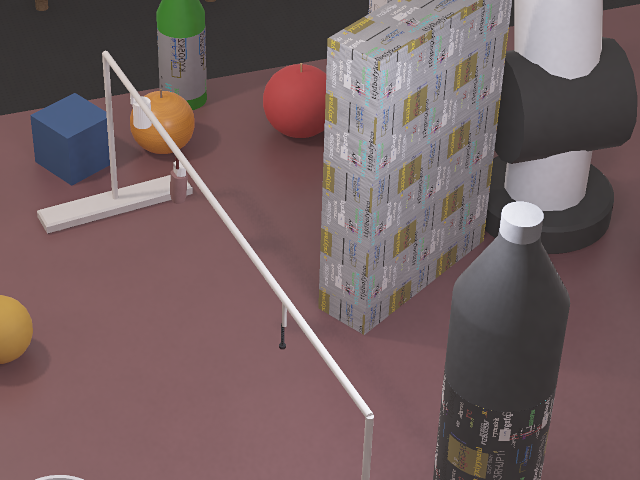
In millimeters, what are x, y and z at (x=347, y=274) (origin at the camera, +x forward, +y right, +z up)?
(1441, 26, -32)

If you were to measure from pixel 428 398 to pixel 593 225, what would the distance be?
0.936ft

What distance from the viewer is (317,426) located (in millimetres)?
1373

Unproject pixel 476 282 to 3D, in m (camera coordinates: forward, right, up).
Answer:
(1.136, 0.115, -0.031)

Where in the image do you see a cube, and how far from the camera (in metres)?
(71, 138), 1.606 metres

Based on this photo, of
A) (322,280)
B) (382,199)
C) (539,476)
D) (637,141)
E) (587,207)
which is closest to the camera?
(539,476)

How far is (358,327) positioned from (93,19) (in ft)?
7.006

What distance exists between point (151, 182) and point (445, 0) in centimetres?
42.1

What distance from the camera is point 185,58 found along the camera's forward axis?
1711 mm

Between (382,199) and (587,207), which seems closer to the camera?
(382,199)

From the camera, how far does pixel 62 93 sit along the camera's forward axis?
3.217 m

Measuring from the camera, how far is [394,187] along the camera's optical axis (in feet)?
4.556

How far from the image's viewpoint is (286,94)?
5.481 ft

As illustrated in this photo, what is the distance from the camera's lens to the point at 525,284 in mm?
1120

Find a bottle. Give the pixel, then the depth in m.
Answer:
(502,357), 1.141 m

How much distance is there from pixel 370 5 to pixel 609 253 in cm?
37.3

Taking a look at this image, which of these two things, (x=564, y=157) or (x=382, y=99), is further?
(x=564, y=157)

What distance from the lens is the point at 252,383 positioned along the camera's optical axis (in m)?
1.414

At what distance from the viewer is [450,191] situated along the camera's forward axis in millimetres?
1478
